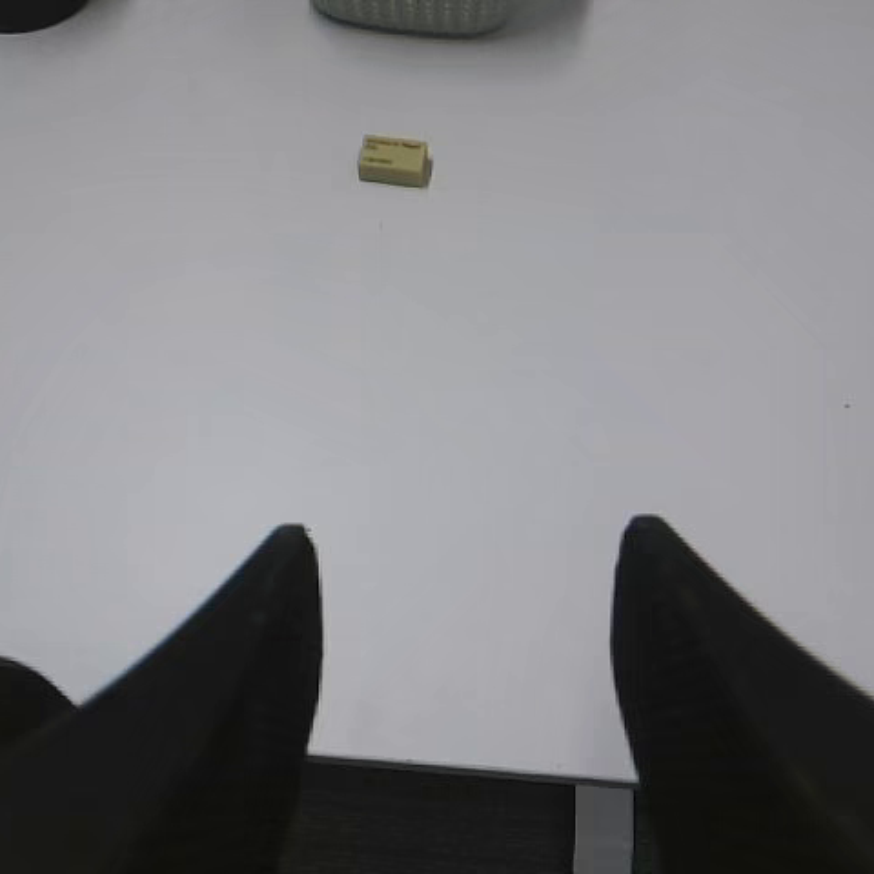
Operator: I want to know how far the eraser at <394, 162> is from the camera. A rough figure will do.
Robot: That's 43 centimeters.
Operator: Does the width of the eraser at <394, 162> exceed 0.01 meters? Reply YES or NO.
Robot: YES
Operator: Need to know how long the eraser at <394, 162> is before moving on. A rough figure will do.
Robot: 3 centimeters, roughly.
